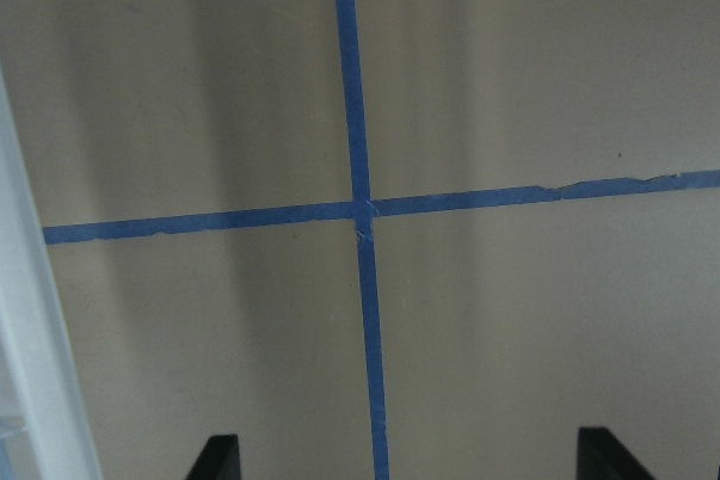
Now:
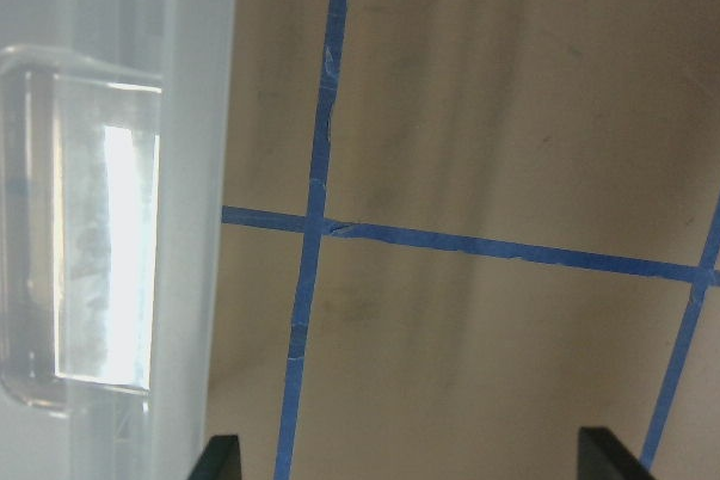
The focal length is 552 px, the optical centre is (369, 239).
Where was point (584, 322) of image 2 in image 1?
[256, 283]
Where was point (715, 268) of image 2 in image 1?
[372, 198]
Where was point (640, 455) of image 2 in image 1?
[369, 402]
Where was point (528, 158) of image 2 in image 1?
[128, 129]
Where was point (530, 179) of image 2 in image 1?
[139, 150]
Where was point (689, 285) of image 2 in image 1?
[351, 222]
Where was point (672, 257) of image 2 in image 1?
[322, 197]
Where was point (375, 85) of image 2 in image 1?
out of view
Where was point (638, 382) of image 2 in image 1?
[337, 331]
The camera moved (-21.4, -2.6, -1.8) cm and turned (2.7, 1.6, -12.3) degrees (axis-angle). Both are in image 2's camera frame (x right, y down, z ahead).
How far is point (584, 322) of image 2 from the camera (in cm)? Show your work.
Match in image 1: (256, 283)
Lens distortion: small
Corrected for the turn = (256, 283) rotated by (-2.7, -1.6, 12.3) degrees = (230, 282)
Shift in x = 230 - 584 = -354 px
Pixels from centre = 230 - 369 = -139 px
Depth = (focal length · move right - pixels from centre · move ahead) / shift = (552 · (-21.4) - (-139) · (-1.8)) / (-354) = (-11812.8 - 250.2) / (-354) = -12063 / (-354) = 34.1 cm
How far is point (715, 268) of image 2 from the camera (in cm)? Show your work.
Match in image 1: (372, 198)
Lens distortion: small
Corrected for the turn = (372, 198) rotated by (-2.7, -1.6, 12.3) degrees = (363, 224)
Shift in x = 363 - 715 = -352 px
Pixels from centre = 363 - 369 = -6 px
Depth = (focal length · move right - pixels from centre · move ahead) / shift = (552 · (-21.4) - (-6) · (-1.8)) / (-352) = (-11812.8 - 10.8) / (-352) = -11823.6 / (-352) = 33.6 cm
